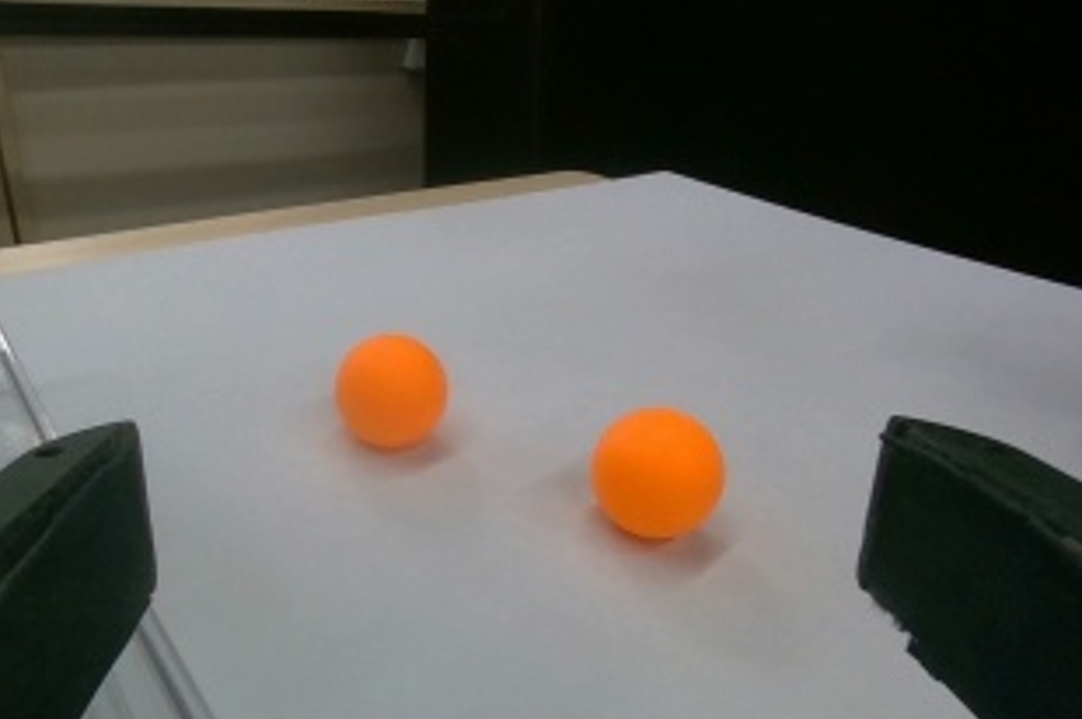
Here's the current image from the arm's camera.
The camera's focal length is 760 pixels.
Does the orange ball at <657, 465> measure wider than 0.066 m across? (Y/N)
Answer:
N.
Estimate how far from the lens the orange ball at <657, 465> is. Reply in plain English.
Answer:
Around 0.219 m.
